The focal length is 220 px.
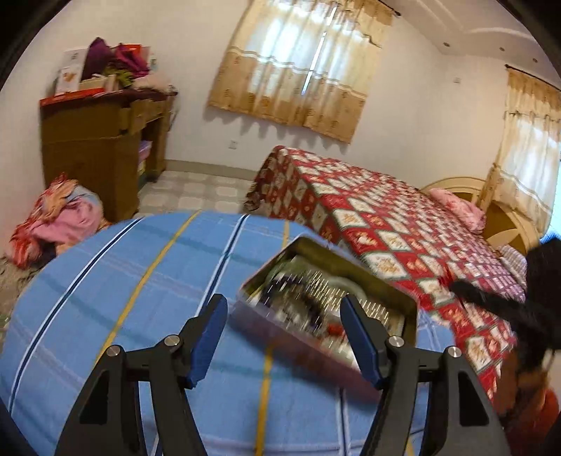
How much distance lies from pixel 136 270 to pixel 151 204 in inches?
54.88

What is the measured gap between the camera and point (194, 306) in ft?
0.711

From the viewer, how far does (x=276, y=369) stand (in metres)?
0.188

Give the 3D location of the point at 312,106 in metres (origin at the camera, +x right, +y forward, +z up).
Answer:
(0.282, 1.749, 1.286)

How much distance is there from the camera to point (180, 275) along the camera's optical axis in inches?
9.47

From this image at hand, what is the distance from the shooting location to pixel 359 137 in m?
2.104

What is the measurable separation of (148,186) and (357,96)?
2.169 meters

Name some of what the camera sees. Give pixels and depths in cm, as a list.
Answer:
- blue checked cloth (122, 280): 19.8 cm
- tin box (403, 302): 27.0 cm

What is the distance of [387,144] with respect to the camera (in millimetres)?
2190

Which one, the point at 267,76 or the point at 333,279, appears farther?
the point at 267,76

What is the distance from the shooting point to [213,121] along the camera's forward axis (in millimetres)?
1723

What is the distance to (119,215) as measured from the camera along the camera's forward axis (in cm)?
90.7

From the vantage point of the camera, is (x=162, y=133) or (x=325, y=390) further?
(x=162, y=133)

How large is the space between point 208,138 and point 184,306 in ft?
6.634

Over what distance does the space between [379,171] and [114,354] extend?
2835 mm

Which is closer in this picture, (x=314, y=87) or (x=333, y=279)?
(x=333, y=279)

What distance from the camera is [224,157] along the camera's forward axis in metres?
1.985

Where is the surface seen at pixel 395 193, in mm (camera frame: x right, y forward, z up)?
(673, 1145, 292)
